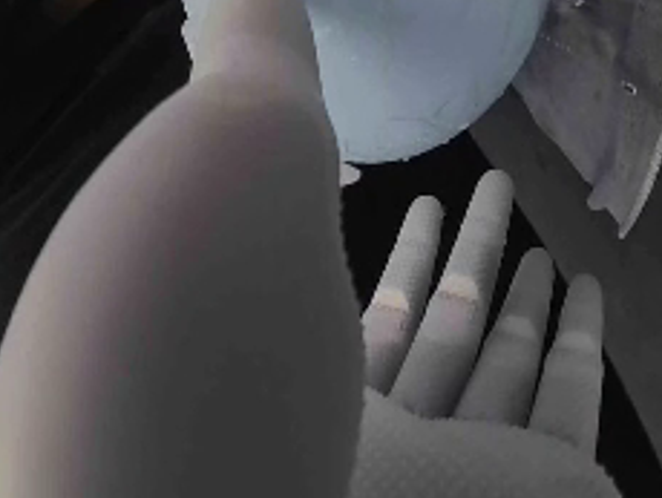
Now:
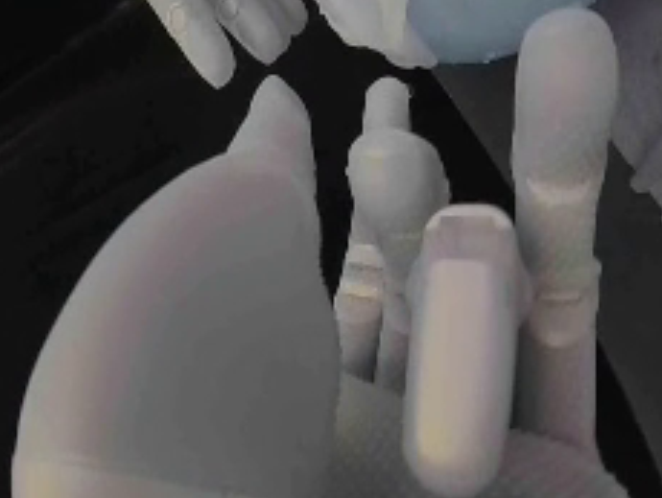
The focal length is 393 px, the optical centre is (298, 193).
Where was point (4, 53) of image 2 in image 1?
[40, 90]
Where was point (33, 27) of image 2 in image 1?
[62, 60]
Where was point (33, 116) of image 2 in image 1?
[77, 144]
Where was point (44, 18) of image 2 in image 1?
[71, 50]
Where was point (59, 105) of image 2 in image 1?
[99, 128]
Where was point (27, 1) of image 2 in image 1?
[52, 39]
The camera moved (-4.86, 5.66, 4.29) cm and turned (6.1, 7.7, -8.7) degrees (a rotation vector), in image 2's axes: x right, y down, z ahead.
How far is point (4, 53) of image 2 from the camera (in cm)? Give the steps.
Match in image 1: (40, 90)
Lens distortion: too large to triangulate
Depth by eye ≈ 105.3 cm
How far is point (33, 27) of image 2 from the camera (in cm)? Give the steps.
Match in image 1: (62, 60)
Lens distortion: too large to triangulate
Depth by eye ≈ 105.4 cm
